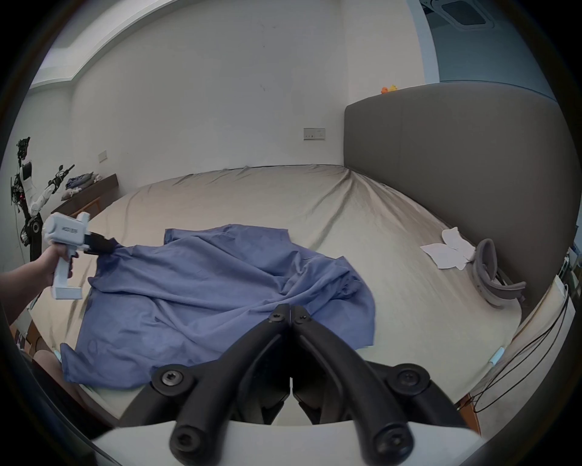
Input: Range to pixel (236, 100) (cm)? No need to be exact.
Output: 102
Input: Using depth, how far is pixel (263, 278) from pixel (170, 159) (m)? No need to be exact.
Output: 1.51
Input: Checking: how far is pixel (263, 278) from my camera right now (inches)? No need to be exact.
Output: 11
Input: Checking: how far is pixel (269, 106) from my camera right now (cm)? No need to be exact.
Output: 107
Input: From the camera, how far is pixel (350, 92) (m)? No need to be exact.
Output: 1.03
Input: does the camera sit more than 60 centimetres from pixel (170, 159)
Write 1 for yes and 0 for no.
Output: 1
